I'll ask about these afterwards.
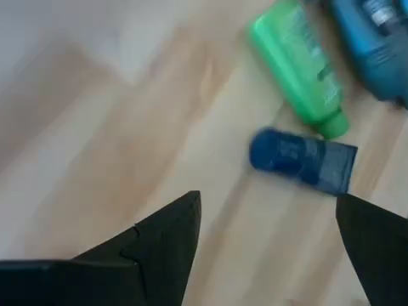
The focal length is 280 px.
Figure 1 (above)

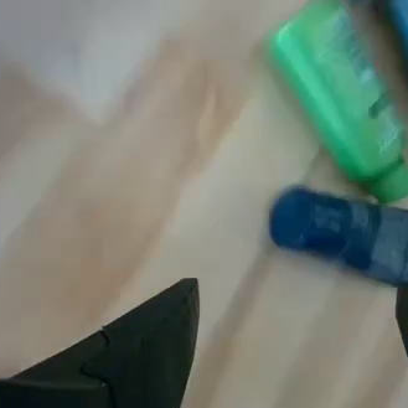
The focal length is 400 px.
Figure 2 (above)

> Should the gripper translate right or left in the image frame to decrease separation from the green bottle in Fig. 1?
right
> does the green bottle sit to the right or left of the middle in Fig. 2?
right
